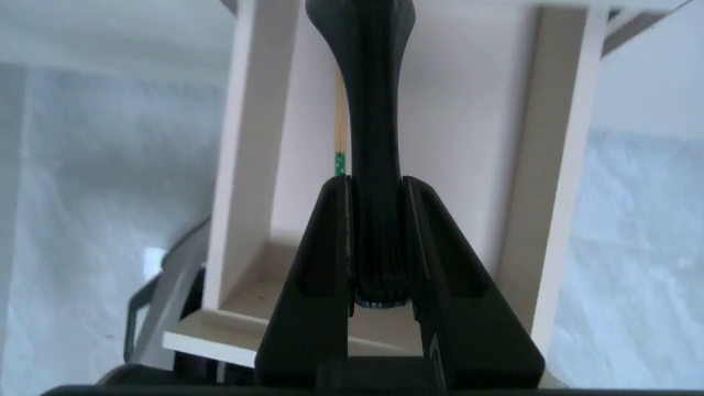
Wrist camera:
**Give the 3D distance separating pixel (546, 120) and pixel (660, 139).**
0.574m

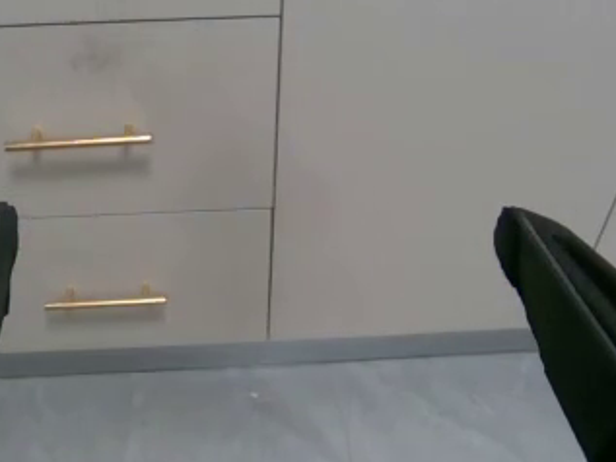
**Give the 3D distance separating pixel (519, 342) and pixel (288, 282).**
0.394m

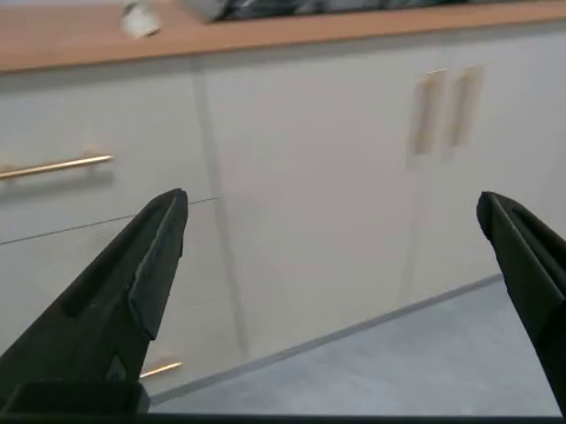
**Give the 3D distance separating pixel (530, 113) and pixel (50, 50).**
0.878m

